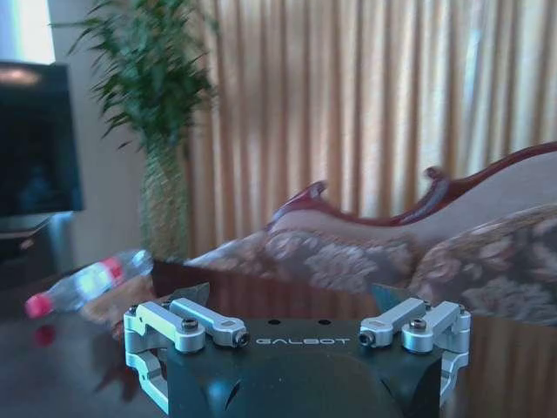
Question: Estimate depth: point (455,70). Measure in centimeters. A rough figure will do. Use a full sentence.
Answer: Point (455,70) lies at roughly 192 cm from the camera.

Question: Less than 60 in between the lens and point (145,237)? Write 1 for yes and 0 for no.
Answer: 0

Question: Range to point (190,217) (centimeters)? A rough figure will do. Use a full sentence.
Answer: Point (190,217) has a depth from the camera of 295 cm.

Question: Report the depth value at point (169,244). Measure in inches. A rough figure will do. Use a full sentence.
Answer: The range from the camera to point (169,244) is 91 in.

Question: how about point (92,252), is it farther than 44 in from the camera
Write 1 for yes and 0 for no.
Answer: 1

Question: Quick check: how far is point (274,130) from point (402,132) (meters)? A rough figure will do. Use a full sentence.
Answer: The segment joining point (274,130) and point (402,132) has a length of 0.90 m.

